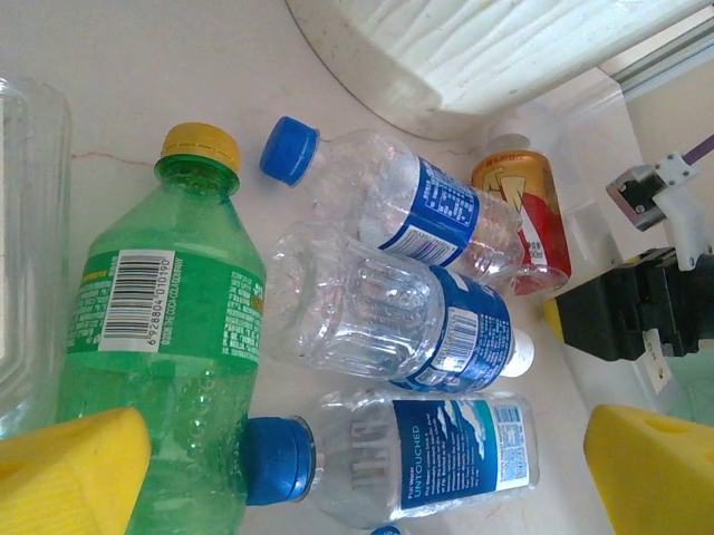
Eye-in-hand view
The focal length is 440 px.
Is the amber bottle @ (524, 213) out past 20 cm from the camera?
yes

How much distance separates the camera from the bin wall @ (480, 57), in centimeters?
24.2 cm

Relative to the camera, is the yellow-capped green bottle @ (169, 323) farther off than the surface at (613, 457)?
yes

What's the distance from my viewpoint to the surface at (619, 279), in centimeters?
29.4 cm

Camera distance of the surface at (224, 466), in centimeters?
13.3 cm

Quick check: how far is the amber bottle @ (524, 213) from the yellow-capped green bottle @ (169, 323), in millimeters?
234 mm

